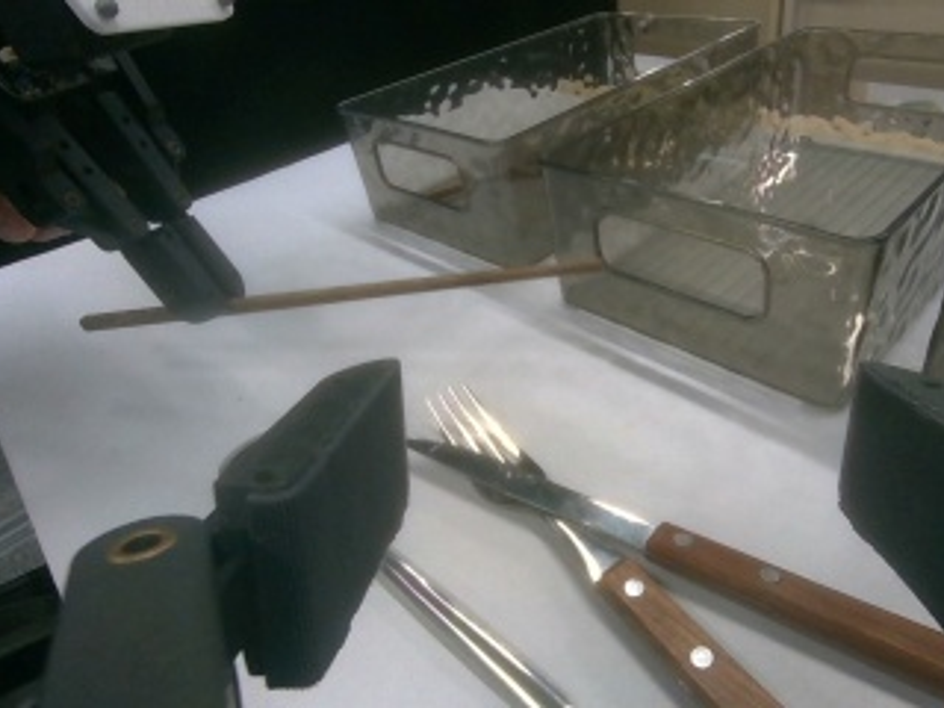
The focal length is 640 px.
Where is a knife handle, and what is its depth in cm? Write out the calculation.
Location: (904, 647)
Opposite edges: (822, 638), (842, 595)
Size in the image = √((842 − 822)² + (638 − 595)²) = 47 px
Actual size ≈ 1.3 cm
Distance from the camera = focal length × actual size ÷ size in the image = 640 × 1.3 ÷ 47 = 17.7 cm
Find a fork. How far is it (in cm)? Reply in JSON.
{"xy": [712, 674], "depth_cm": 16.6}
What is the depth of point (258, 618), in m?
0.066
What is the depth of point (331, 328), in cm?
34.0
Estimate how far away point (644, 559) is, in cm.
20.6
